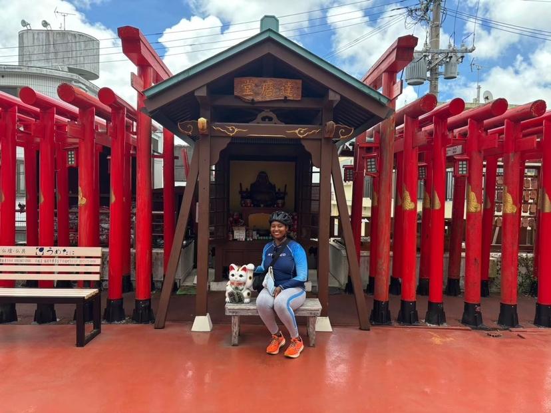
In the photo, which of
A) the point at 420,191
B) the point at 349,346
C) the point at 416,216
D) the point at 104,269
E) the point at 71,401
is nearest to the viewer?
the point at 71,401

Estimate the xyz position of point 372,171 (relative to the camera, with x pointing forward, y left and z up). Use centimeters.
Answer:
(614, -165, 59)

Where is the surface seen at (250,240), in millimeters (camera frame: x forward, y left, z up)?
(7727, 536, -728)

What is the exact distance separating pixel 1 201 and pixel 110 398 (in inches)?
145

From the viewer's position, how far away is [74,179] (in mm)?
9594

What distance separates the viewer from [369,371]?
151 inches

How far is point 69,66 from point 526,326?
2690 cm

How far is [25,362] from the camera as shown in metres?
3.89

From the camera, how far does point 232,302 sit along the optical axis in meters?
4.36

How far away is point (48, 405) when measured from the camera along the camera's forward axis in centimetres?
310

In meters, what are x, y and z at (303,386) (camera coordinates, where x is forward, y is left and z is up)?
(3.47, -0.27, -1.74)

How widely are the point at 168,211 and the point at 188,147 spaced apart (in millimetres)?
6516

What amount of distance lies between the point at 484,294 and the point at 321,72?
5.66m

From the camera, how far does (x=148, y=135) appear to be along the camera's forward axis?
17.3 feet

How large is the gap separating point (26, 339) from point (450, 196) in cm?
1254

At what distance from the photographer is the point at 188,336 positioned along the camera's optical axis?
4.66m

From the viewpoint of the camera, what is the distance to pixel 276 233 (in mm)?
4223

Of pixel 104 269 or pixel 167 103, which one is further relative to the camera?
pixel 104 269

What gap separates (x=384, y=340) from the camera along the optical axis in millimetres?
4672

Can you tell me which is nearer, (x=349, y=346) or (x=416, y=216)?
(x=349, y=346)

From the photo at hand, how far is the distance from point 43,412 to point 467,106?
20.6 metres

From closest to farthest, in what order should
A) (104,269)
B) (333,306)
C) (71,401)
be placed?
(71,401)
(333,306)
(104,269)

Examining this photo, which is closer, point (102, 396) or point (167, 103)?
point (102, 396)
